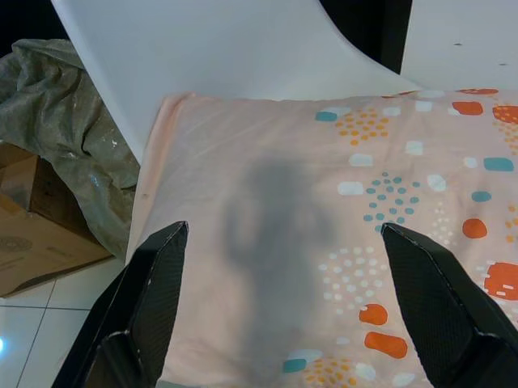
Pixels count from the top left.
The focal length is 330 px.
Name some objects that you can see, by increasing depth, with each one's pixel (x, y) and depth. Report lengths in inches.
- grey-green plastic tarp: [51, 108], 22.1 in
- cardboard box: [45, 235], 33.0 in

